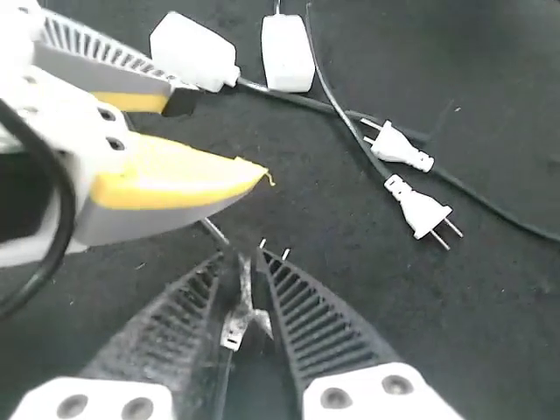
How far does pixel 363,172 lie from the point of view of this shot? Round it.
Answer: 10 in
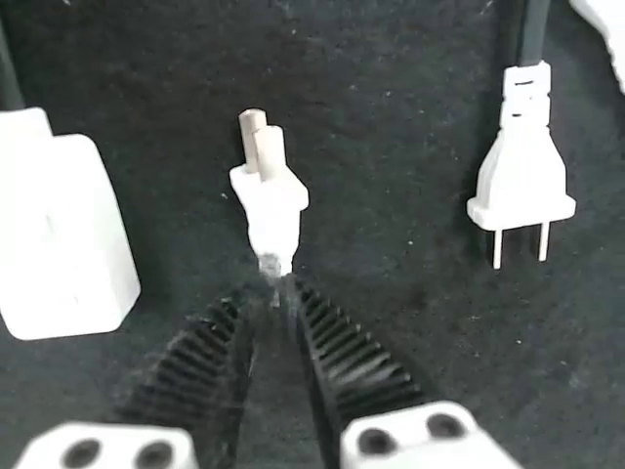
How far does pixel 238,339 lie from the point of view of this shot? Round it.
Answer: 4 in
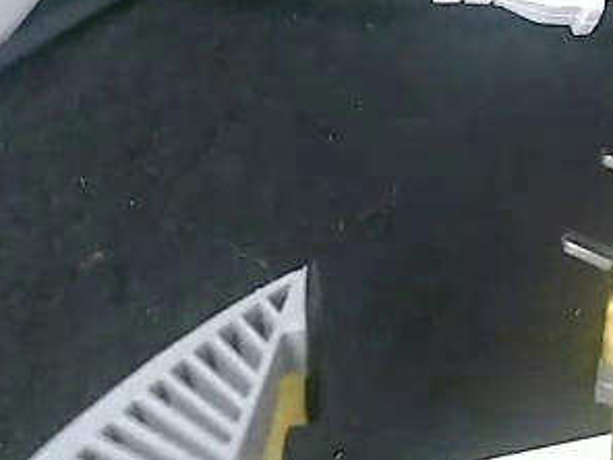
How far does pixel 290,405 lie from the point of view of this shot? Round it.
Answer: 4 in
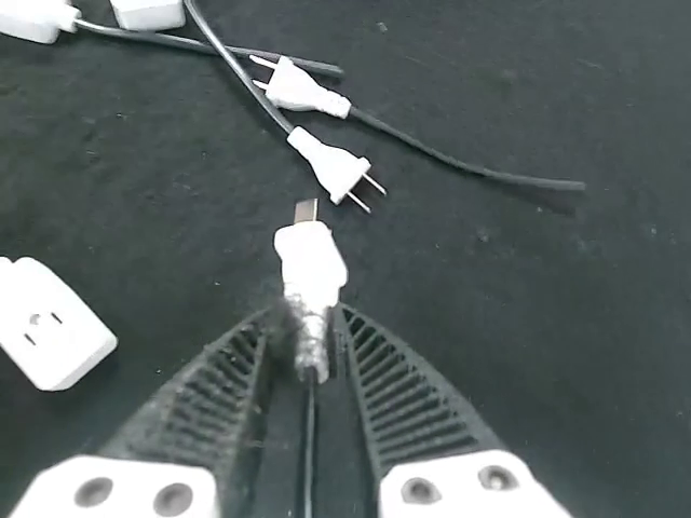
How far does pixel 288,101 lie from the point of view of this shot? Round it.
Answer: 9 in
